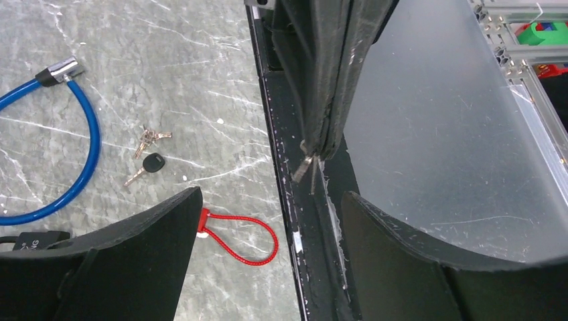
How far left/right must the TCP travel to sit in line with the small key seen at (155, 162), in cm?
Approximately 18cm to the left.
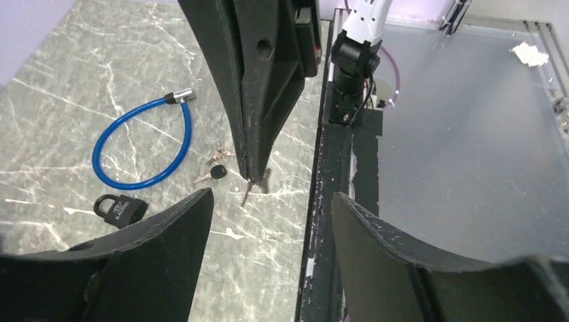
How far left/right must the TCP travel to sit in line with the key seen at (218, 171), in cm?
Approximately 12cm to the left.
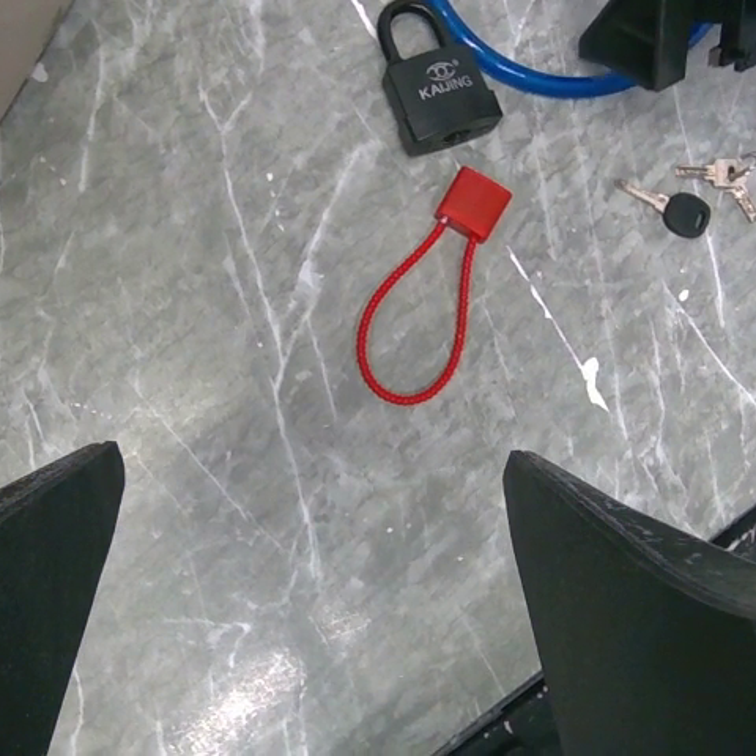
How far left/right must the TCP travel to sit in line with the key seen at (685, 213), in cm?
Approximately 22cm to the right.
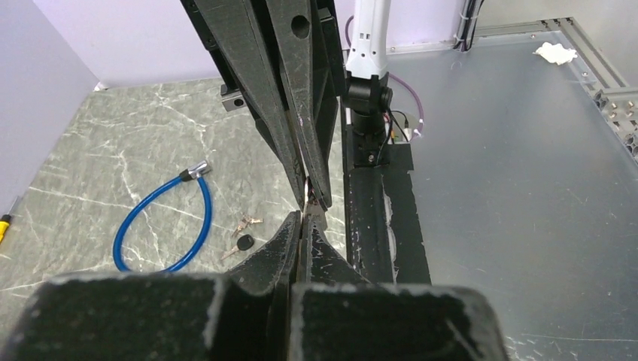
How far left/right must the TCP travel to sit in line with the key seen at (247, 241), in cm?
Approximately 12cm to the left.
